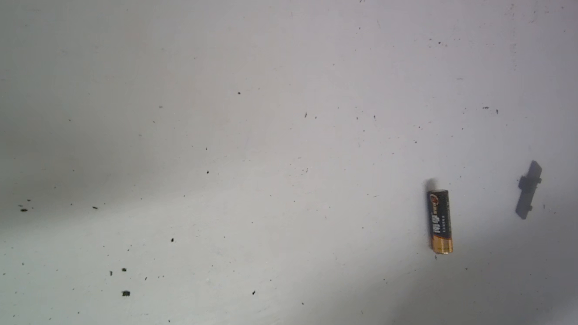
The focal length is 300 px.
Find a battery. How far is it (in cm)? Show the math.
Position in the image: (436, 196)
Edge pixels: (437, 190), (442, 253)
Size in the image = √((442 - 437)² + (253 - 190)²) = 63 px
Physical size ≈ 5.0 cm
Distance from the camera = focal length · physical size / size in the image = 300 · 5.0 / 63 = 23.8 cm
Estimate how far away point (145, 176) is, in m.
0.17
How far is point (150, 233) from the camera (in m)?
0.17
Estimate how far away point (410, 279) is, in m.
0.25
